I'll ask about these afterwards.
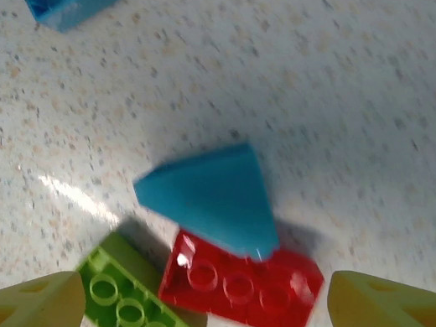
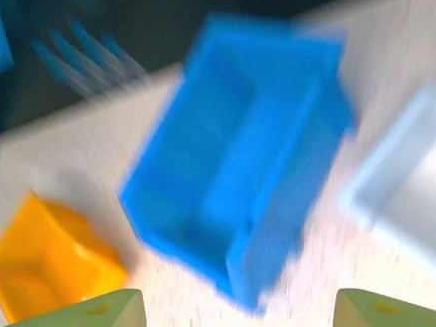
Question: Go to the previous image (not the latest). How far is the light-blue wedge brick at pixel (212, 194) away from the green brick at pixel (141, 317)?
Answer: ~7 cm

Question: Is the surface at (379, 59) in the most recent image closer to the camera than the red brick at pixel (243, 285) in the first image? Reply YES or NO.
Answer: NO

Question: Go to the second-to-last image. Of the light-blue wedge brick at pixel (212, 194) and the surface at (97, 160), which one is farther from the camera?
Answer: The surface at (97, 160)

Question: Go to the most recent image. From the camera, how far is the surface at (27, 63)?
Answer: ~58 cm

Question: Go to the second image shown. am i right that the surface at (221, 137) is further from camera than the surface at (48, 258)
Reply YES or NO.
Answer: NO

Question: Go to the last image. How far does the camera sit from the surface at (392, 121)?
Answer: ~39 cm

